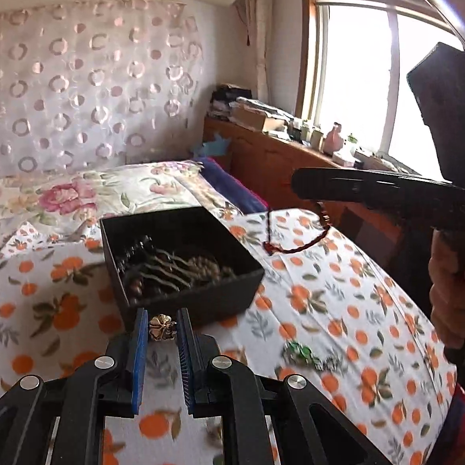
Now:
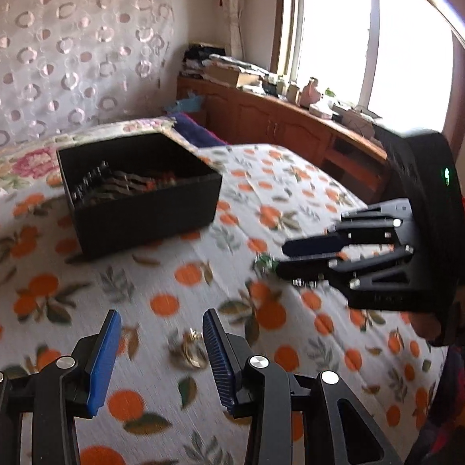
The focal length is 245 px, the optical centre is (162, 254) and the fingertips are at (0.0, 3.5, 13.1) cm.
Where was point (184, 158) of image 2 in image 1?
[227, 242]
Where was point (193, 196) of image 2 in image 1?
[236, 290]
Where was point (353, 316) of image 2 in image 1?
[364, 394]
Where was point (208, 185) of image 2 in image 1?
[251, 280]
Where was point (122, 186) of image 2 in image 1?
[165, 267]
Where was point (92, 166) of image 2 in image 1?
[134, 238]
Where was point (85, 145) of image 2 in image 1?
[127, 215]
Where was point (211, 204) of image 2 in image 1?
[250, 294]
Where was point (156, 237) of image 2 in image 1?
[197, 324]
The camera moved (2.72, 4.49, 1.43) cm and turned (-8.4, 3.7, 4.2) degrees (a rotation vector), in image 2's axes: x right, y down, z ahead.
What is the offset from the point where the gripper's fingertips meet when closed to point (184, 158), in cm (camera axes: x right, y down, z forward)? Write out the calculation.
In image 1: (227, 242)
Lens distortion: too large to triangulate
Depth ≈ 24.1 cm
Right of the camera ≈ 2.3 cm
Down from the camera ≈ -10.1 cm
Offset = (right, down, depth) - fingertips = (2.3, -10.1, 24.1) - (0.0, 3.5, 13.1) = (2.3, -13.6, 11.0) cm
Between the fingers? no
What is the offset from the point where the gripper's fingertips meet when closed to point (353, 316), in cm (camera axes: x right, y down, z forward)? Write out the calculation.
In image 1: (364, 394)
Lens distortion: too large to triangulate
Depth ≈ 16.6 cm
Right of the camera ≈ 17.1 cm
Down from the camera ≈ 5.5 cm
Offset = (right, down, depth) - fingertips = (17.1, 5.5, 16.6) - (0.0, 3.5, 13.1) = (17.1, 2.0, 3.5) cm
Between the fingers? no
